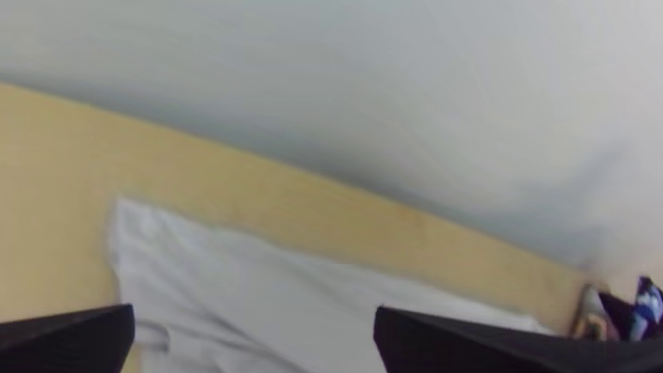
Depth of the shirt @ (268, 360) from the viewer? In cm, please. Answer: About 30.7cm.
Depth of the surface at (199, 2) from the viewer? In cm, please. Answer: About 28.3cm.
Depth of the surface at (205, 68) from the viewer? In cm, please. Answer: About 33.8cm.
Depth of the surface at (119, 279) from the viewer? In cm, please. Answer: About 27.5cm.
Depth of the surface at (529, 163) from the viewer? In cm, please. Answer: About 49.0cm.
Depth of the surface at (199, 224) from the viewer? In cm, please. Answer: About 33.3cm.
